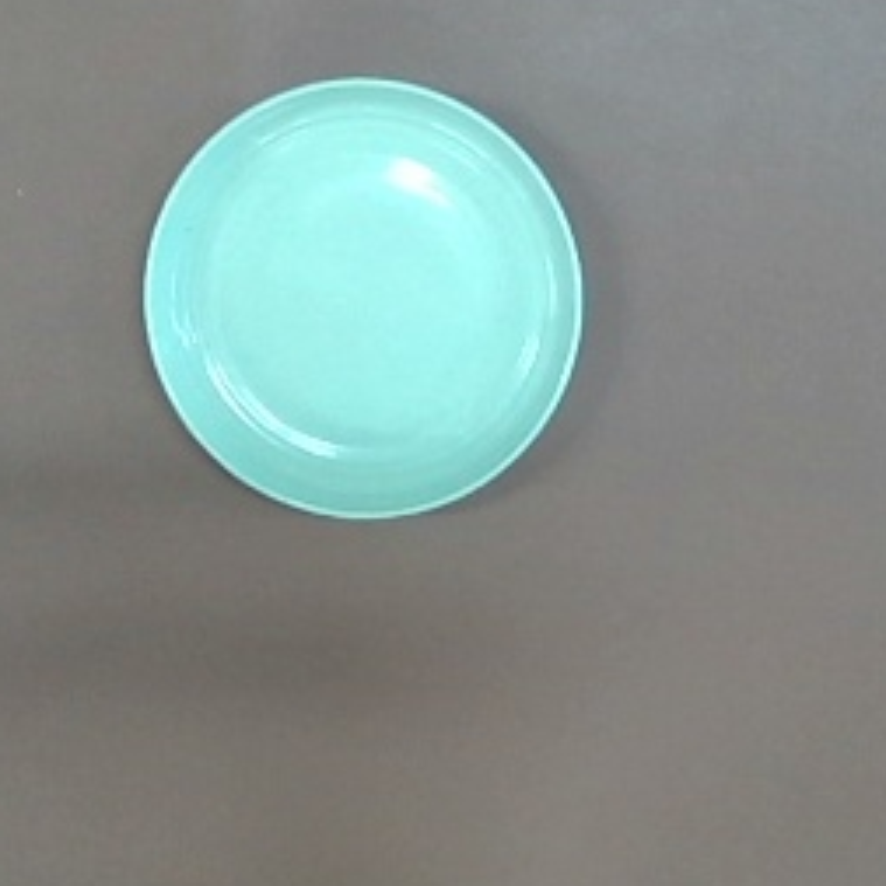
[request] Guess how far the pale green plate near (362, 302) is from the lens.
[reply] That's 63.3 cm.
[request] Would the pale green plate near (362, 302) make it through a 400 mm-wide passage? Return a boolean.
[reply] true
